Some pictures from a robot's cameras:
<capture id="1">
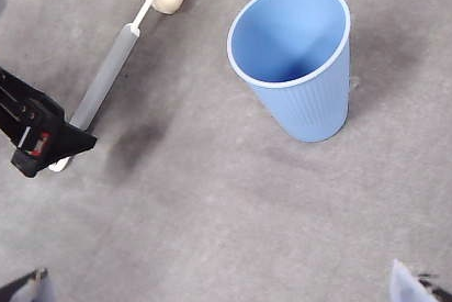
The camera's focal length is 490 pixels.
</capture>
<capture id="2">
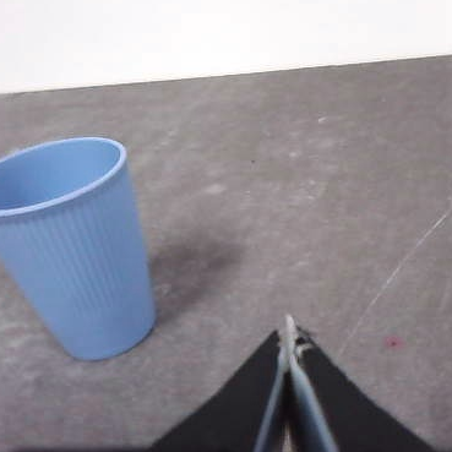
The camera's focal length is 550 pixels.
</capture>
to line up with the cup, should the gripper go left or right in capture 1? right
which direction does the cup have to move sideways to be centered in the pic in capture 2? right
